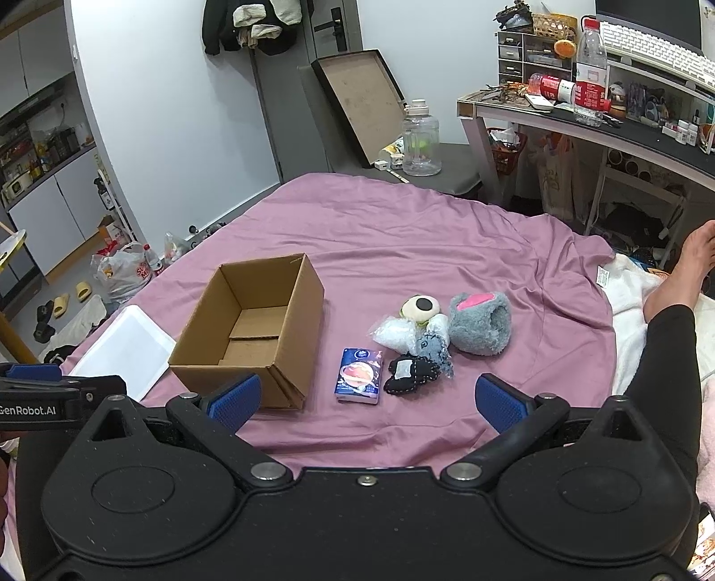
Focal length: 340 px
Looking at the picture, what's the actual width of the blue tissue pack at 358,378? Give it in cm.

5 cm

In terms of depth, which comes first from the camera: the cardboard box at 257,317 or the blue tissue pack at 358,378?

The blue tissue pack

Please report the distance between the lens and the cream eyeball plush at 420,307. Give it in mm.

453 mm

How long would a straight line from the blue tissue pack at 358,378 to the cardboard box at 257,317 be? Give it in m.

0.21 m

